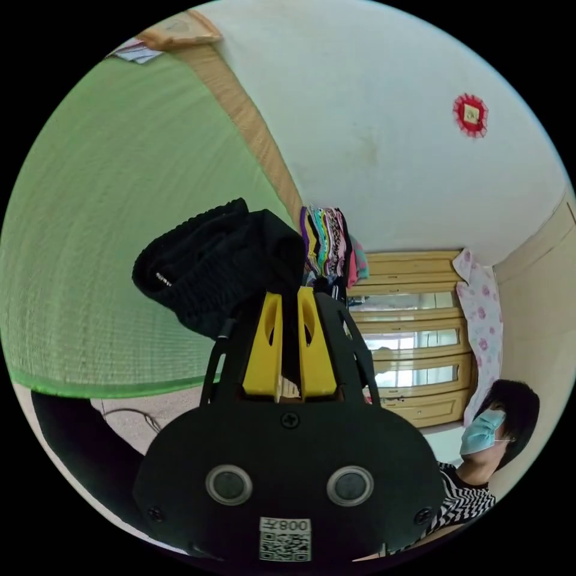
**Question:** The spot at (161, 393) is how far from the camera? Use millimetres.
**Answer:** 219 millimetres from the camera.

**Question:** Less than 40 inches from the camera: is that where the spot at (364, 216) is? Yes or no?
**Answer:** no

